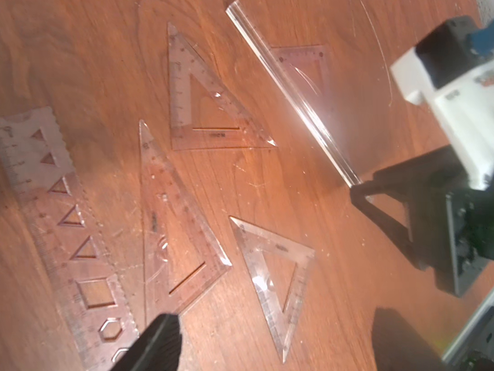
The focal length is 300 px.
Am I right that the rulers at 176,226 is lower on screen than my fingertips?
No

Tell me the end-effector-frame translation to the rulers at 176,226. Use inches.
left by 2.9, down by 2.2 and forward by 4.0

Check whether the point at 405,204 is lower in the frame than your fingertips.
No

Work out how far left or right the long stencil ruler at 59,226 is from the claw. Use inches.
left by 5.1

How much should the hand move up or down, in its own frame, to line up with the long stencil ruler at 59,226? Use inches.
down by 1.3

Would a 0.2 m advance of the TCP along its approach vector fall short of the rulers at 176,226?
No

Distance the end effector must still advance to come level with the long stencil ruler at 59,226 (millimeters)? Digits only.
77

